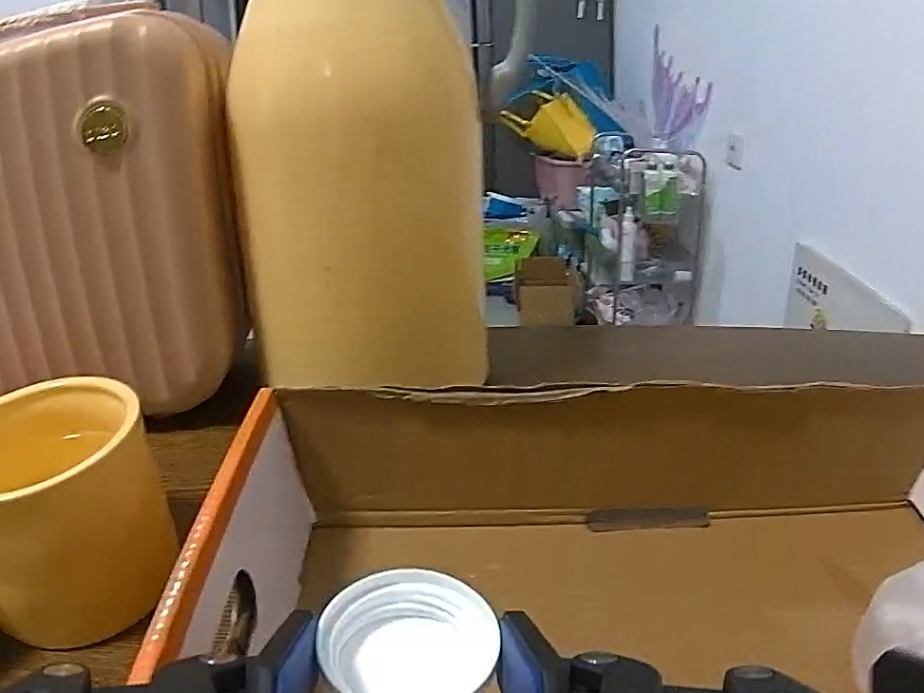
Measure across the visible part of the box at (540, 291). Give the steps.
Physical size ~ 18.9 cm
Edge pixels: (515, 291), (579, 291)
Size in the image = 579 - 515 = 64 px
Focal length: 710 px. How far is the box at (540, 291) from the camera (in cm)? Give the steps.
Distance = focal length * physical size / size in the image = 710 * 18.9 / 64 = 209.7 cm
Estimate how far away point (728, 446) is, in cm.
28.9
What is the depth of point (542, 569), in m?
0.286
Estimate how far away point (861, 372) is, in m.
0.435
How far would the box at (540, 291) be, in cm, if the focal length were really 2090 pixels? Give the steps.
Distance = focal length * physical size / size in the image = 2090 * 18.9 / 64 = 617.2 cm
